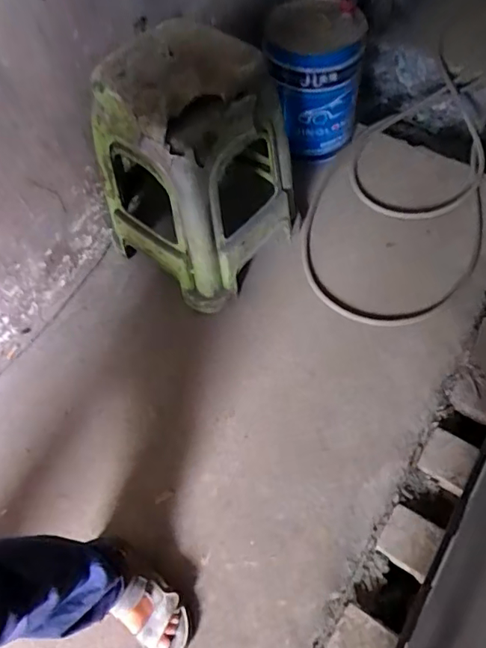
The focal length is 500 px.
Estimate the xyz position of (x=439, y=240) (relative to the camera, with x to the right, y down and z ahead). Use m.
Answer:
(0.521, -0.222, 1.334)

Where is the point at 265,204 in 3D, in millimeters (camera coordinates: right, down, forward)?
(50, -260, 1093)

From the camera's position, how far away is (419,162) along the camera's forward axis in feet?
4.516

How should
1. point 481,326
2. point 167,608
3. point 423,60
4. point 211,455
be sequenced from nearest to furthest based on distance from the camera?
point 167,608 < point 211,455 < point 481,326 < point 423,60

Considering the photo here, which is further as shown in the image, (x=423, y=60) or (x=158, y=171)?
(x=423, y=60)

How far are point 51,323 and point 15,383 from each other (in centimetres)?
16.7

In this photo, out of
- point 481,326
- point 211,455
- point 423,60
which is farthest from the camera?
point 423,60

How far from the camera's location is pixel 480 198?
1.325 metres

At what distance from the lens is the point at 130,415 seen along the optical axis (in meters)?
1.128

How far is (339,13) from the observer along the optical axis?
112.3 centimetres

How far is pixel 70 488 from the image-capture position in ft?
3.447

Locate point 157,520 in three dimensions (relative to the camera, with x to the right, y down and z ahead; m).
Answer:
(-0.171, 0.393, 1.004)

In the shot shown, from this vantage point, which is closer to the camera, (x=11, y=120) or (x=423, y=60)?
(x=11, y=120)

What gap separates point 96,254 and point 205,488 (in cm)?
65.1

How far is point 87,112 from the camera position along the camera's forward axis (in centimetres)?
94.4

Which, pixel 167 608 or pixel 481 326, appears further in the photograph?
pixel 481 326

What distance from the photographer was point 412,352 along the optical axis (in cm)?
115.7

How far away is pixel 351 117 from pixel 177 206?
0.602 m

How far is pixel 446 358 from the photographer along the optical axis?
115.6 cm

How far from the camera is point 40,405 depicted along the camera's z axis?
116.5cm

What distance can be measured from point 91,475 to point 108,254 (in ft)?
1.831

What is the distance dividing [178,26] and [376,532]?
101.6 centimetres

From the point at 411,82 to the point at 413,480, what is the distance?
1.287 meters
